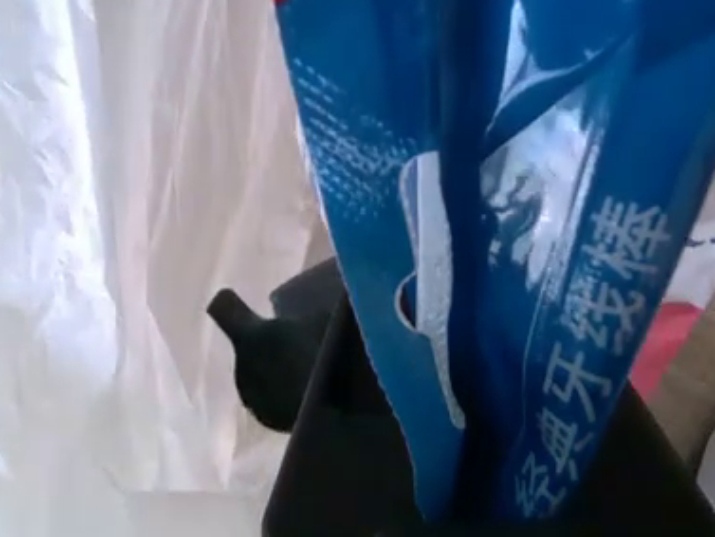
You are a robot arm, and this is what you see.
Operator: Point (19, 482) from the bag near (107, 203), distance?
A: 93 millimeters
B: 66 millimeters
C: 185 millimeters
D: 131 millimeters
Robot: A
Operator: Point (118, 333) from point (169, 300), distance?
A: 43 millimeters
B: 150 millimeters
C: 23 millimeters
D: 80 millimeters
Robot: C
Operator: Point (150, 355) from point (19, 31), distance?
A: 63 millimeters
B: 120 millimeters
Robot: B
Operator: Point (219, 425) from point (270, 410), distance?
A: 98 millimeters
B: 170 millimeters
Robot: A
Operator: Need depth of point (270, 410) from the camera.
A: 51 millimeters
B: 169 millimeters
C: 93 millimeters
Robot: B
